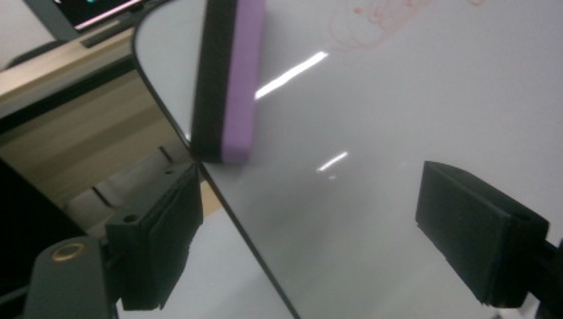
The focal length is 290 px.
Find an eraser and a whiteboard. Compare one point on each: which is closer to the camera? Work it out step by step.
Eraser: at (222, 140), depth ≈ 13.4 cm
Whiteboard: at (405, 83), depth ≈ 20.5 cm
Comparison: 13.4 < 20.5
Answer: eraser
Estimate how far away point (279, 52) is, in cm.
19.1
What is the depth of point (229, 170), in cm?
17.8
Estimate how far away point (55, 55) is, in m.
1.24
